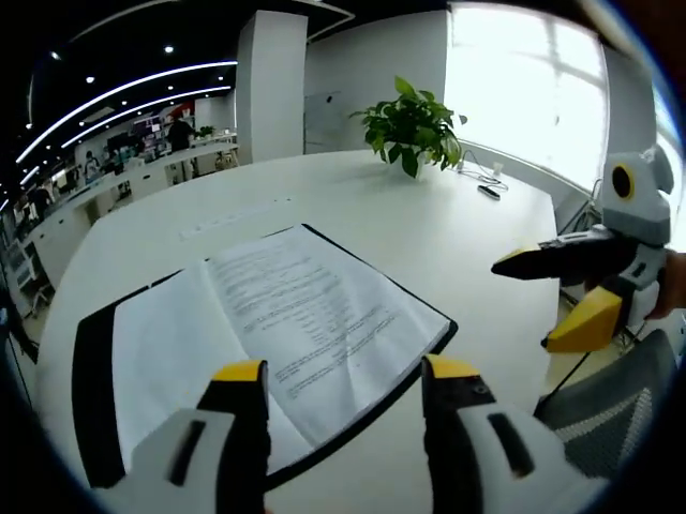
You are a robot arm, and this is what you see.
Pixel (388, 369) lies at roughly 6.9 inches from the camera.
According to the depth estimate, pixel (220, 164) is 157.5 inches from the camera.
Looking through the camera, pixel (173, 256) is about 12.6 inches away.
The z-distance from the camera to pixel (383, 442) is 5.1 inches.
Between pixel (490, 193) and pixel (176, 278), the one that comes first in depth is pixel (176, 278).
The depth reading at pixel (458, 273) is 12.3 inches.
